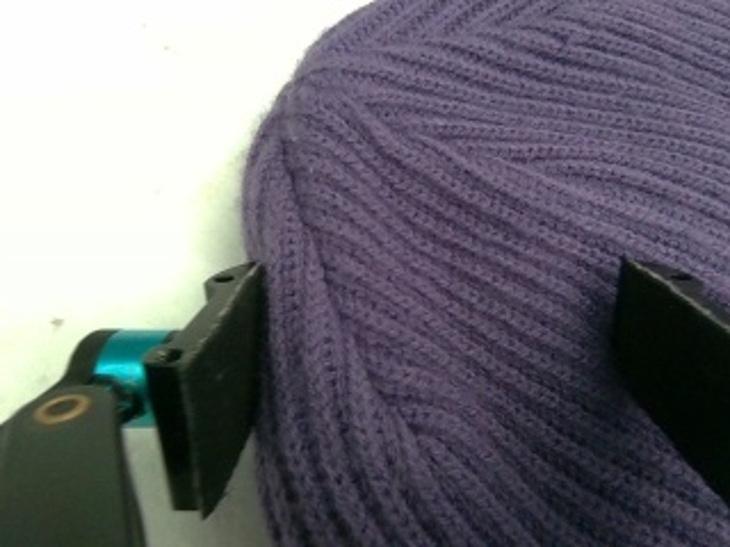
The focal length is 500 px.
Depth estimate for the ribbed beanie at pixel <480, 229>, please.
From where the picture was taken, the ribbed beanie at pixel <480, 229> is about 9.6 cm away.
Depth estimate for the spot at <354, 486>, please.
From where the picture was taken, the spot at <354, 486> is about 8.1 cm away.
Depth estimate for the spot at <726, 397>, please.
From where the picture was taken, the spot at <726, 397> is about 6.6 cm away.
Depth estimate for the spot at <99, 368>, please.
From where the picture was taken, the spot at <99, 368> is about 7.1 cm away.
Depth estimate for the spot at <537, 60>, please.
From where the picture was taken, the spot at <537, 60> is about 11.9 cm away.
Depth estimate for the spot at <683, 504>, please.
From where the picture was taken, the spot at <683, 504> is about 8.2 cm away.
